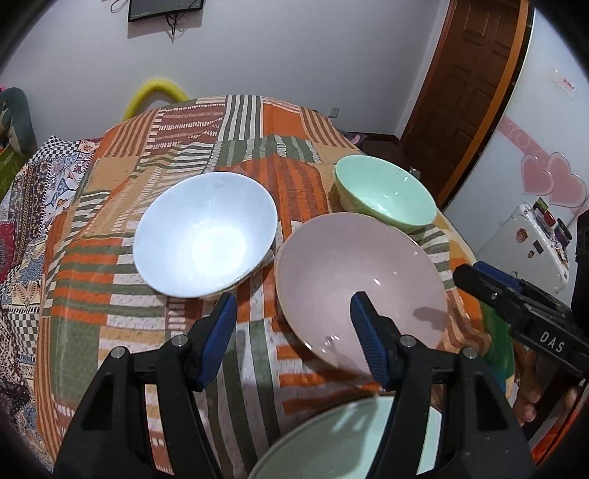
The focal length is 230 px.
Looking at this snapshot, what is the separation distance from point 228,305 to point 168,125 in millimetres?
572

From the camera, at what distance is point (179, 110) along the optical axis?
48.9 cm

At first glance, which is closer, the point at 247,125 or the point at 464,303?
the point at 464,303

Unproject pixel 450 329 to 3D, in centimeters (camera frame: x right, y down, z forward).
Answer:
(17.7, 10.3, 19.7)

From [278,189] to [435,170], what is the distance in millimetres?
1959

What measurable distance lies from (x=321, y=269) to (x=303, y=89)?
1.531 meters

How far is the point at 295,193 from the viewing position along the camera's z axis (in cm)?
27.4

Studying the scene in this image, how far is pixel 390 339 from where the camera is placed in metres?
0.076

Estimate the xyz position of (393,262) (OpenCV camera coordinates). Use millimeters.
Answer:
(99, 24, 212)

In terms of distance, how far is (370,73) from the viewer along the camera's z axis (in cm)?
136.4

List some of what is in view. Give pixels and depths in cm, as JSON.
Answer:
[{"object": "striped woven cloth", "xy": [110, 258], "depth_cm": 20.1}]

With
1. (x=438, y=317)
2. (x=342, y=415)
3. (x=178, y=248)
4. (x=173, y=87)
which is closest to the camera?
(x=342, y=415)

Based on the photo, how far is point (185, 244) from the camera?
0.732 ft

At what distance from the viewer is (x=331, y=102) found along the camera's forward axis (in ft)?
4.876

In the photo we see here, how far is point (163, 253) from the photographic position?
0.646 ft

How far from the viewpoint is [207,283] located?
0.671 feet

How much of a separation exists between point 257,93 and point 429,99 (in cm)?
150.8

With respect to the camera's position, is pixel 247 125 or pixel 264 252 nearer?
pixel 264 252
